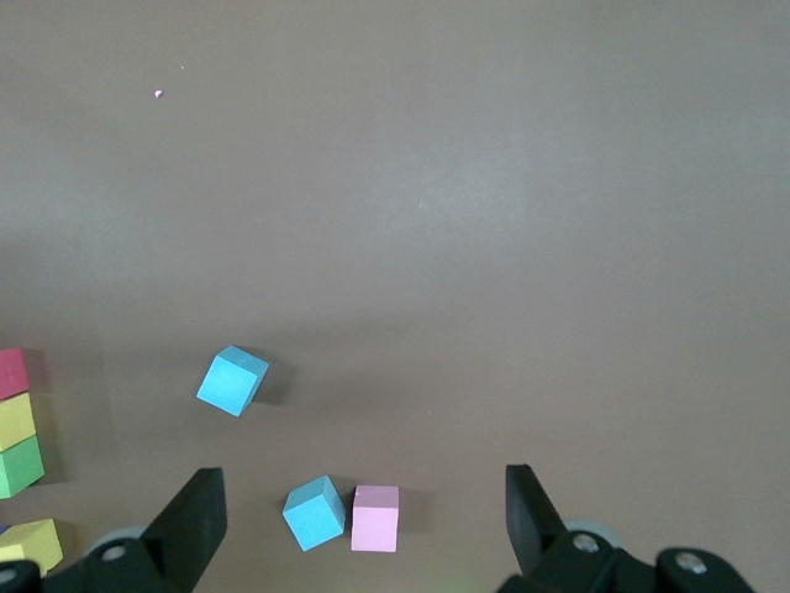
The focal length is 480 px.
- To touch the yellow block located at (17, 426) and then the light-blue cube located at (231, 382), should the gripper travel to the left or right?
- Right.
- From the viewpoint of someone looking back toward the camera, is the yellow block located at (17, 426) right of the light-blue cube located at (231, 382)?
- Yes.
